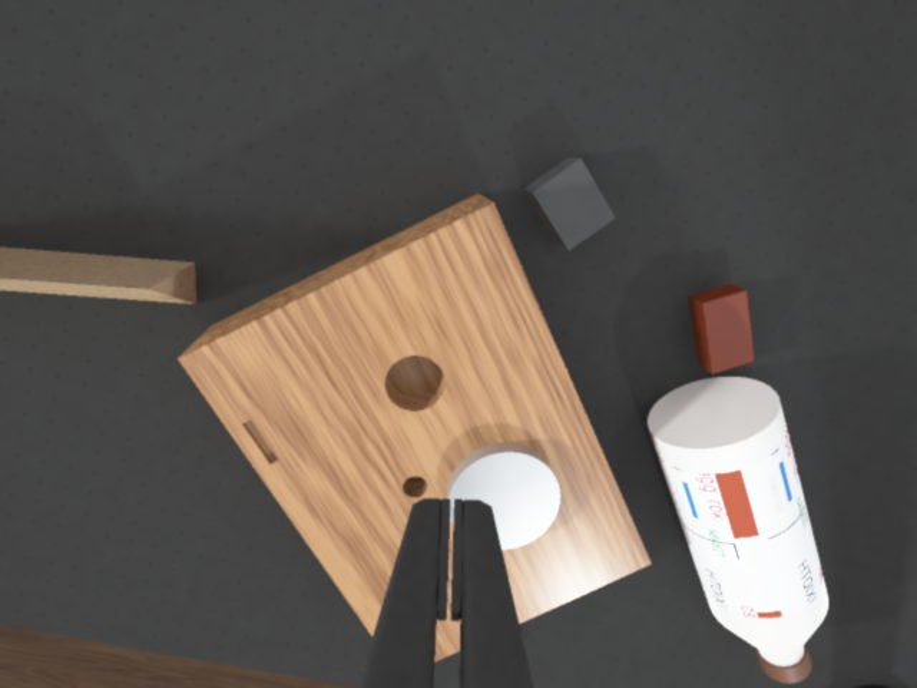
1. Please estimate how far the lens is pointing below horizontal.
70 deg
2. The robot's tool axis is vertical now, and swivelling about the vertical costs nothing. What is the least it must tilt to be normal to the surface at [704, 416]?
90 deg
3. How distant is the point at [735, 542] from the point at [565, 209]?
19.2 centimetres
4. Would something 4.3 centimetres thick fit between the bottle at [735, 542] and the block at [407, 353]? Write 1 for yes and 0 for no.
0
